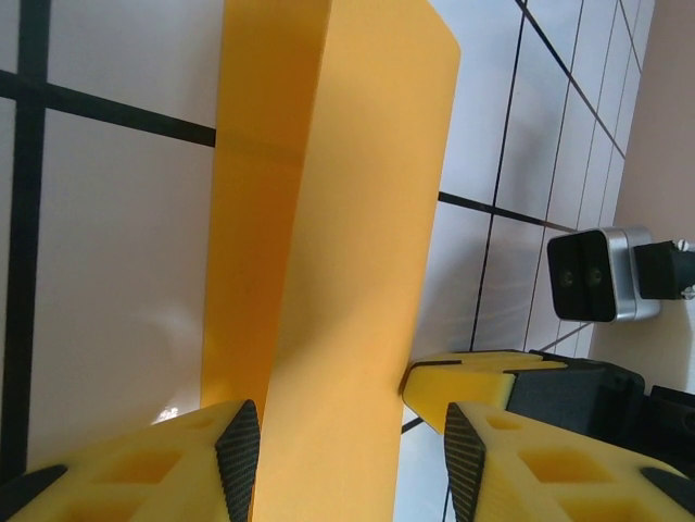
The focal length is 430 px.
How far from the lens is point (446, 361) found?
18.3cm

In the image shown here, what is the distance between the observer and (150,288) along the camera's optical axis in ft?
0.290

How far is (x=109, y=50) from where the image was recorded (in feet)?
0.247

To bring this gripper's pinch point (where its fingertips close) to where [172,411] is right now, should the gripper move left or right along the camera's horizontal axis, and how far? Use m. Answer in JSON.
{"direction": "left", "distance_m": 0.041}

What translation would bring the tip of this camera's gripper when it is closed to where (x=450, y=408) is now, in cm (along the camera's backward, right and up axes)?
(0.4, 2.0, 0.4)

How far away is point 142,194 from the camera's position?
0.276 feet

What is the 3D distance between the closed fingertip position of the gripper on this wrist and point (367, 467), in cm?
7.7

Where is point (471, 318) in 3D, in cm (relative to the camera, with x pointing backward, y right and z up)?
(-22.4, 6.6, -2.8)

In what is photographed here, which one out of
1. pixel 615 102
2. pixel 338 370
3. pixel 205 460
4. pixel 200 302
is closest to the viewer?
pixel 205 460

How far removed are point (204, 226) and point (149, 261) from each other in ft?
0.047

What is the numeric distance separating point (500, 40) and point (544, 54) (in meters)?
0.067

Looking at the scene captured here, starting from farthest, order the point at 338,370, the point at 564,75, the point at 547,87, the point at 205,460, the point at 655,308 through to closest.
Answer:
the point at 564,75, the point at 547,87, the point at 655,308, the point at 338,370, the point at 205,460

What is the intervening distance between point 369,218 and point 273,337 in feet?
0.154

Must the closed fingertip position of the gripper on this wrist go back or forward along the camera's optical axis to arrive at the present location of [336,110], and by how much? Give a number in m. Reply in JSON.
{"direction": "forward", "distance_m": 0.017}

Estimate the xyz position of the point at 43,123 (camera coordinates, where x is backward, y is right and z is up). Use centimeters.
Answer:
(-7.0, -5.0, 2.3)

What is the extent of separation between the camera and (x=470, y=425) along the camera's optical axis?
0.254 ft

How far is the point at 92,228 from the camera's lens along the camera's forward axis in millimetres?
78

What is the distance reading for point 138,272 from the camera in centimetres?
8.6

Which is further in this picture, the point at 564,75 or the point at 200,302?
the point at 564,75

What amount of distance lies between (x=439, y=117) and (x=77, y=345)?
0.131 m

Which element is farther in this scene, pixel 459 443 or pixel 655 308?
pixel 655 308

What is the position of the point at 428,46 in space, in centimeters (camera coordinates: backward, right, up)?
(-14.2, 2.8, 7.2)

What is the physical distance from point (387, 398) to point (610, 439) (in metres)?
0.088

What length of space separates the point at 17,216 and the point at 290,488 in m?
0.097

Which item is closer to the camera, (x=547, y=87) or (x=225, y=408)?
(x=225, y=408)

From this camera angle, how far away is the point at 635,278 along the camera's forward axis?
0.178 meters

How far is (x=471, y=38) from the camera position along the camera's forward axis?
0.576ft
